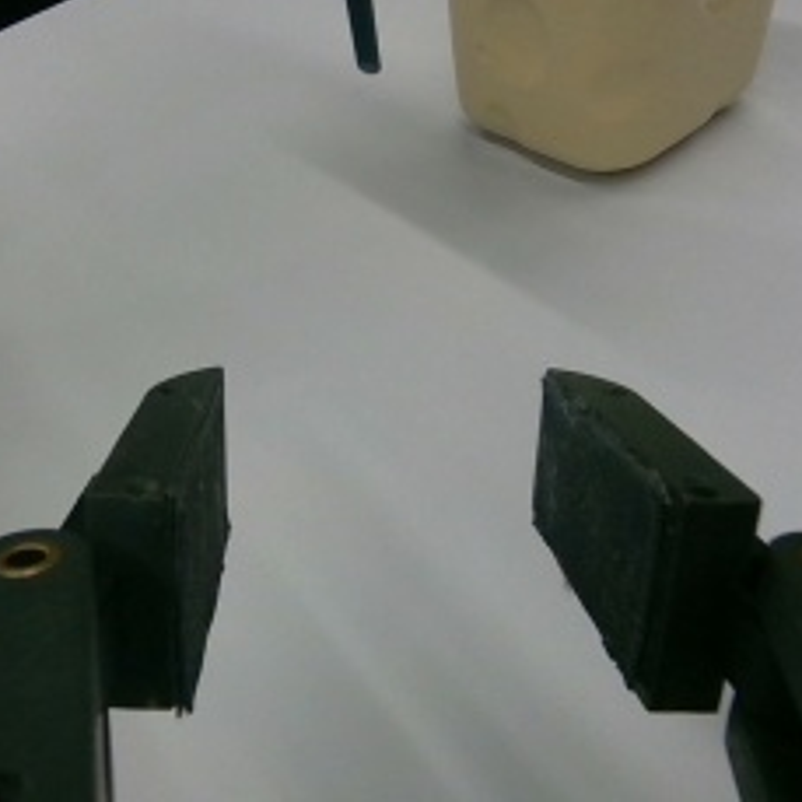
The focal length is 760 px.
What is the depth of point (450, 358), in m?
0.213
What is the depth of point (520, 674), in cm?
15.2
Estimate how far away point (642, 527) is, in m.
0.074
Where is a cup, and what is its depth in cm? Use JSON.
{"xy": [607, 50], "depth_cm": 21.2}
